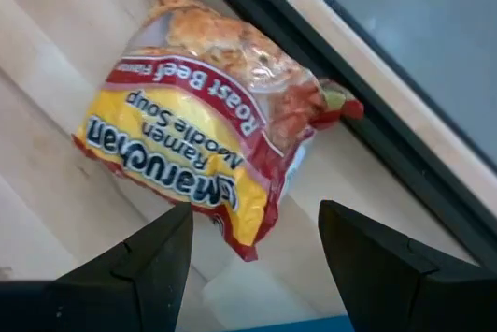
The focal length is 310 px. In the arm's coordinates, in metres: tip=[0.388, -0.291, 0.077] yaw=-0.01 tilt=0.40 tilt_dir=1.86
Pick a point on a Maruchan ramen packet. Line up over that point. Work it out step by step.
Maruchan ramen packet: at (207, 140)
Spot straight below the gripper: (265, 207)
Gap right in the image ≈ -0.026 m
Gap up in the image ≈ 0.032 m
Image right, in the arm's axes = (cos(yaw), sin(yaw)) = (cos(-0.01), sin(-0.01)) = (1.000, -0.010)
Image up, in the arm's axes = (-sin(yaw), cos(yaw)) = (0.010, 1.000)
Move = gap right * image right + gap up * image up = -0.026 * (1.000, -0.010) + 0.032 * (0.010, 1.000) = (-0.026, 0.032) m
Goal = tip + move = (0.388, -0.291) + (-0.026, 0.032) = (0.362, -0.259) m
Length of the move = sqrt((-0.026)^2 + 0.032^2) = 0.041 m
Lined up before the move (within 0.02 m)? 0.041 >= 0.02, so no
